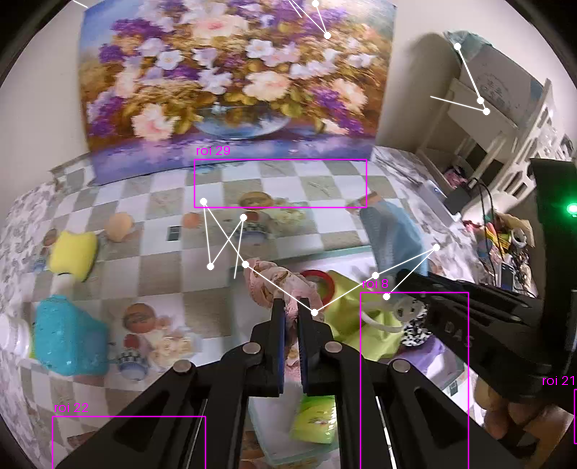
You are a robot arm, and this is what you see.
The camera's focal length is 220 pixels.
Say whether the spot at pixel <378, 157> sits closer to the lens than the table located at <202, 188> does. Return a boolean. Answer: False
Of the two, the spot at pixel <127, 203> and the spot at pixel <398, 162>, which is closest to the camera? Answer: spot at pixel <127, 203>
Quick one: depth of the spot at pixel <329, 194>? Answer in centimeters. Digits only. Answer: 37.0
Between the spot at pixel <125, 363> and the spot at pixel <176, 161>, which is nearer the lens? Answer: spot at pixel <125, 363>
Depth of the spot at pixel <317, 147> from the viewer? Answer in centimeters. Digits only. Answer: 40.2
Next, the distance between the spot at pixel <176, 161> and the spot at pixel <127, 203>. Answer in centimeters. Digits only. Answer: 11.7
